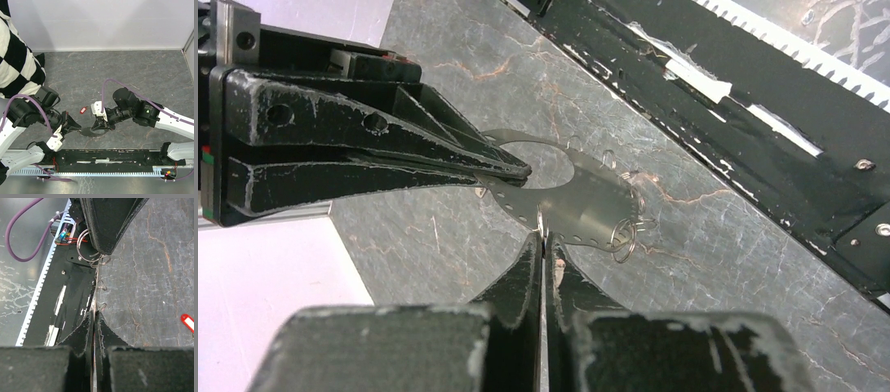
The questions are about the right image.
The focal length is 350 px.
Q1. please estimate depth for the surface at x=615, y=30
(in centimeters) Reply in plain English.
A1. In camera coordinates, the surface at x=615, y=30 has a depth of 40.3 cm.

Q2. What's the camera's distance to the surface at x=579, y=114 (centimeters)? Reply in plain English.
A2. The surface at x=579, y=114 is at a depth of 44.2 cm.

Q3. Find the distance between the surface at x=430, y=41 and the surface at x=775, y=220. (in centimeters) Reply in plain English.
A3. The direct distance between the surface at x=430, y=41 and the surface at x=775, y=220 works out to 58.8 cm.

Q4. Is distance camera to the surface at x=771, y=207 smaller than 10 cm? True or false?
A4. false

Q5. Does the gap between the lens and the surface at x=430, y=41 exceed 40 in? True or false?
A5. false

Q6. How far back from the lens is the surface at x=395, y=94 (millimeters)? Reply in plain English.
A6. From the lens, the surface at x=395, y=94 is about 178 mm away.

